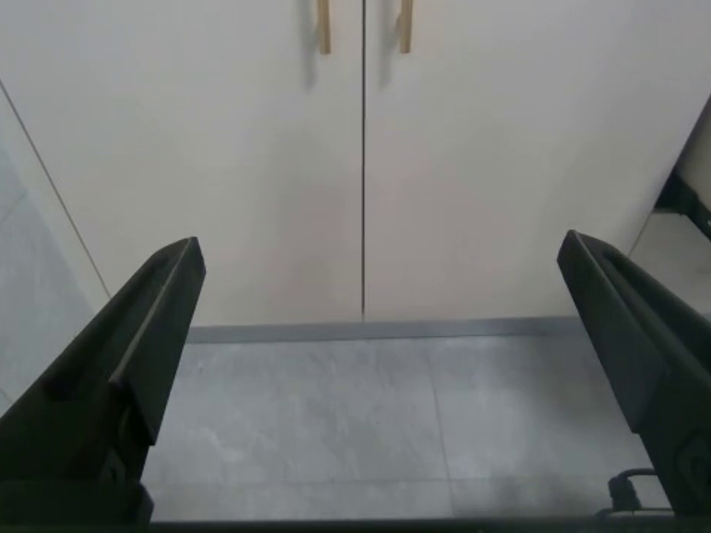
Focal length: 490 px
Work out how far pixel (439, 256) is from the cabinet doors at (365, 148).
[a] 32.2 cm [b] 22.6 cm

b

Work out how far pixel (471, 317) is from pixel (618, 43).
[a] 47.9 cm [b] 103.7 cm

a

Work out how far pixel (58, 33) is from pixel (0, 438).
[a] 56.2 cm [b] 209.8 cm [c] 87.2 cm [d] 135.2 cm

a

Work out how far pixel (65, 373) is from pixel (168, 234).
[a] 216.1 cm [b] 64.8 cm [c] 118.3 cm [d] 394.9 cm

b

